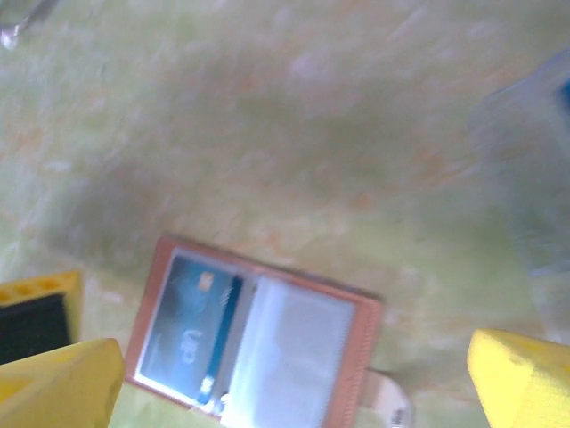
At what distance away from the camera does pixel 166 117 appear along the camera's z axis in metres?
0.271

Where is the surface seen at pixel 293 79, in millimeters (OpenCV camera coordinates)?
(4, -97, 250)

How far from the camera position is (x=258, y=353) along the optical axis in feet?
0.730

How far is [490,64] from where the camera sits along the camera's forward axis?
0.219m

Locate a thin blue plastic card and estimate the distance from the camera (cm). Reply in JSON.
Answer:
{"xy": [191, 330], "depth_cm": 23.2}

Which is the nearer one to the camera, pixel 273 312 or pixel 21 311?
pixel 21 311

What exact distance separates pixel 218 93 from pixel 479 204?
19.7 cm

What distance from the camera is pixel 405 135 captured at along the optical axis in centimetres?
22.6

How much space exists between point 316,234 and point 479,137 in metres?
0.119

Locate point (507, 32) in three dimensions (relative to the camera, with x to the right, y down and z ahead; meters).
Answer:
(0.141, -0.116, 0.220)

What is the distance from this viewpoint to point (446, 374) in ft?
0.658

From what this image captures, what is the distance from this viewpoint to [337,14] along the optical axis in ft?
0.818

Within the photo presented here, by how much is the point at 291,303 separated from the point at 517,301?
13.2 centimetres

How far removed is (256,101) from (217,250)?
0.112 meters

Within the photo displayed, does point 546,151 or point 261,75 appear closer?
point 546,151

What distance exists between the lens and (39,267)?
0.279m

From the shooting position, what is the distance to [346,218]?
22.7 cm
